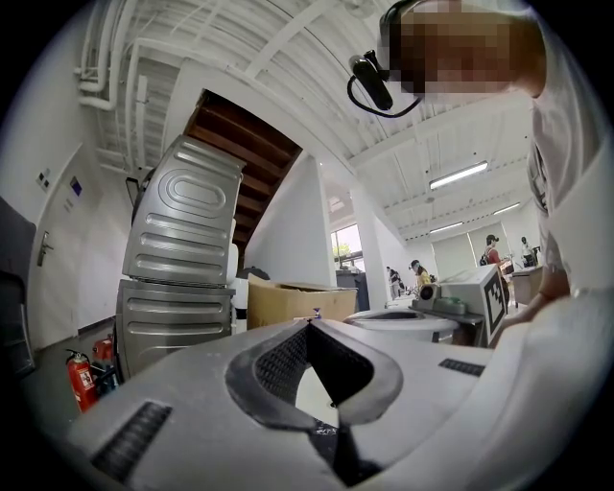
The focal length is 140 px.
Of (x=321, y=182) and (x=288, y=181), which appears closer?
(x=321, y=182)

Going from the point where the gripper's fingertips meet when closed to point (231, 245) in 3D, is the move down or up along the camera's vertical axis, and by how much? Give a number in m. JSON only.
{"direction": "up", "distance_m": 0.052}

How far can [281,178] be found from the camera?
69.79 inches

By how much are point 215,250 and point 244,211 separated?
4.735ft

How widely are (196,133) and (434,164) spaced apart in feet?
11.341

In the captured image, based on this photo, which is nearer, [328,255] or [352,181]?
[328,255]

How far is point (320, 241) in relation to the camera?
1350 mm

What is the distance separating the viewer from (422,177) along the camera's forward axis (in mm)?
2235

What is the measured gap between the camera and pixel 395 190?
268.3 centimetres

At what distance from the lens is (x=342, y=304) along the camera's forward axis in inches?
31.97

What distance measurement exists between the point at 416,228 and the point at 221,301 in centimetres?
558.0

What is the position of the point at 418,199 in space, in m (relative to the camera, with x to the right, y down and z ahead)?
(2.545, -1.056, 2.776)

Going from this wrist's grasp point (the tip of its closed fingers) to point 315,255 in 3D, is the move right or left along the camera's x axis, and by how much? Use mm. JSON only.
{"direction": "right", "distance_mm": 60}

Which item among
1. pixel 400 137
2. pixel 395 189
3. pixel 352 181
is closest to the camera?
pixel 400 137

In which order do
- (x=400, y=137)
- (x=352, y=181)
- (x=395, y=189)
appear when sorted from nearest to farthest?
1. (x=400, y=137)
2. (x=352, y=181)
3. (x=395, y=189)

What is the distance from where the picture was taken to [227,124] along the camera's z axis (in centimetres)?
110.4

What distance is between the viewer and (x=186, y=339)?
0.440 meters

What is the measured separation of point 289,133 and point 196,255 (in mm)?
1478

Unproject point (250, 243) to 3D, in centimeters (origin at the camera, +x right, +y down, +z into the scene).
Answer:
(-96.4, -4.4, 234.7)

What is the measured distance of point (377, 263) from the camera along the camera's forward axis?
1727mm

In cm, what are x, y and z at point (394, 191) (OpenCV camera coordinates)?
(184.8, -116.3, 271.3)

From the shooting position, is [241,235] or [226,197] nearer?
[226,197]

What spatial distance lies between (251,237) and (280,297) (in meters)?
1.886

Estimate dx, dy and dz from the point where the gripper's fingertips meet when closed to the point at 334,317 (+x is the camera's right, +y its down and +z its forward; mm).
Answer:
(137, 346, 635)

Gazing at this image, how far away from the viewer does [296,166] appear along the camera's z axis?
189.7cm

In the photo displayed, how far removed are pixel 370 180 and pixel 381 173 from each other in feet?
0.803

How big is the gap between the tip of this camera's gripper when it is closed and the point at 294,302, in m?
0.577
